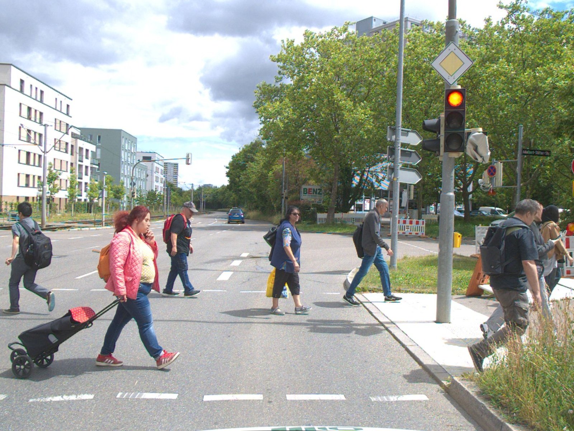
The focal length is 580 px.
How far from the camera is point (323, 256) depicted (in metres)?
19.0

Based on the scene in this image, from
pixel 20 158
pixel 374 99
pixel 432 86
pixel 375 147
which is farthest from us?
pixel 20 158

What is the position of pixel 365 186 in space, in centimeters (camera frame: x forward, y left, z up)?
(5379, -726, 260)

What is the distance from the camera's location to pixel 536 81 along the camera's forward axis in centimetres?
3034

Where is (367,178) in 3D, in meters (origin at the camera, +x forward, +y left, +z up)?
(52.99, -7.38, 3.25)

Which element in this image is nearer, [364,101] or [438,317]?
[438,317]

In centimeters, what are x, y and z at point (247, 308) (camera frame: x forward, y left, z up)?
(923, 63, -141)

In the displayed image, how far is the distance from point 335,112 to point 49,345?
125 feet

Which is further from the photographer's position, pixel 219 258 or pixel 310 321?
pixel 219 258

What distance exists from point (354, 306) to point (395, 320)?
1.47 meters

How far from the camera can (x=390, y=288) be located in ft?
32.1

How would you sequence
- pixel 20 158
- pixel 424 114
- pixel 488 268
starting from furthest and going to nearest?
pixel 20 158, pixel 424 114, pixel 488 268

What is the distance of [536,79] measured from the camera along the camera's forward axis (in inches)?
1197

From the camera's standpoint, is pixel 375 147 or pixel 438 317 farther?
pixel 375 147

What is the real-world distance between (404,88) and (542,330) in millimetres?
10442

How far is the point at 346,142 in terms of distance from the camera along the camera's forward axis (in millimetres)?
40083

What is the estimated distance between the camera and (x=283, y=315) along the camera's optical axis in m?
8.59

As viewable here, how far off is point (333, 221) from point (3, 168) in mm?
45140

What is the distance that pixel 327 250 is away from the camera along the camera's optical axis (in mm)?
22481

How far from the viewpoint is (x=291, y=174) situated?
58.6 meters

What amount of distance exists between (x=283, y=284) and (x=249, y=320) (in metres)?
0.82

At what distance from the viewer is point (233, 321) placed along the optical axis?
27.0ft

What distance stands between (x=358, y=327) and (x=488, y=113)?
29407 mm
